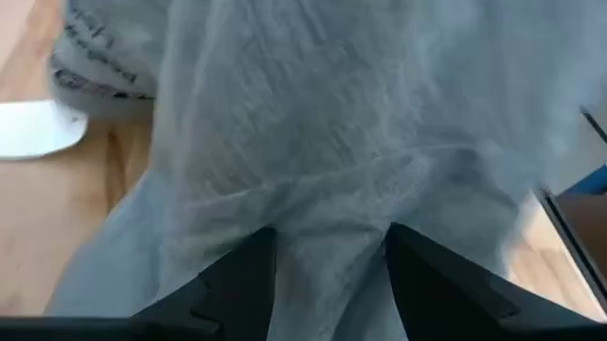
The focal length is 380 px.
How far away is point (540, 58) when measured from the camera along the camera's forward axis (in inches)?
4.04

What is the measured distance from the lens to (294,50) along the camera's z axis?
9.6cm

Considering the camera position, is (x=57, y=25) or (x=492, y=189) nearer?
(x=492, y=189)

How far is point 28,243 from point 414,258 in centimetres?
15.6

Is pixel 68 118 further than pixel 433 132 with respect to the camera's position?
Yes

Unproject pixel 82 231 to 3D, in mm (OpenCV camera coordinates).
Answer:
(-98, 27, 165)

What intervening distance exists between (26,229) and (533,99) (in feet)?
0.636

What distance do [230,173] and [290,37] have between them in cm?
3.9

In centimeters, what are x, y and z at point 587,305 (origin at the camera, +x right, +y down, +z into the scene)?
(18.4, 8.7, 24.2)

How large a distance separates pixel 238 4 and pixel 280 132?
0.034 m

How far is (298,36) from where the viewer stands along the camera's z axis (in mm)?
95

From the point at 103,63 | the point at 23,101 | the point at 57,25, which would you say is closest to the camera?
the point at 103,63

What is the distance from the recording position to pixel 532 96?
0.345ft

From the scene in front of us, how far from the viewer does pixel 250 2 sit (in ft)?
0.308

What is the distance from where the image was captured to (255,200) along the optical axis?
0.105m

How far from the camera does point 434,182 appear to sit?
0.355ft

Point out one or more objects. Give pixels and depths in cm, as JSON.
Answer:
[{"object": "small white tag", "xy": [28, 130], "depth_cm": 18.6}]

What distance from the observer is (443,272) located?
7.3 centimetres
